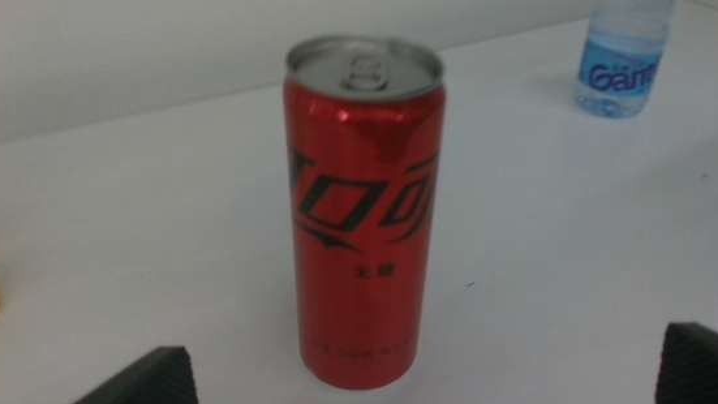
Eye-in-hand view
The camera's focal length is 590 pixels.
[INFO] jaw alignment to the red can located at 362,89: left by 1.6 cm; up by 4.5 cm
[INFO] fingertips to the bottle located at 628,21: 44.2 cm
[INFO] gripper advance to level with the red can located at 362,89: 8.9 cm
